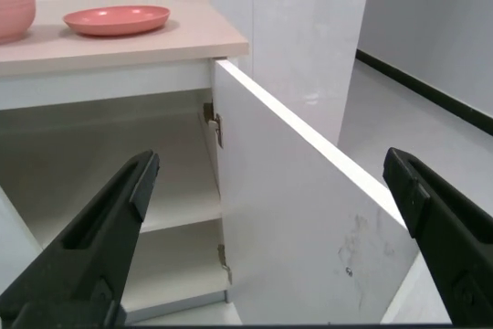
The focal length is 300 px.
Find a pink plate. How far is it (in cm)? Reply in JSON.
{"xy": [99, 16], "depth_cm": 52.9}
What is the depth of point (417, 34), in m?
1.775
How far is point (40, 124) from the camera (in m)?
0.854
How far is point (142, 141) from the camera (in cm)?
81.0
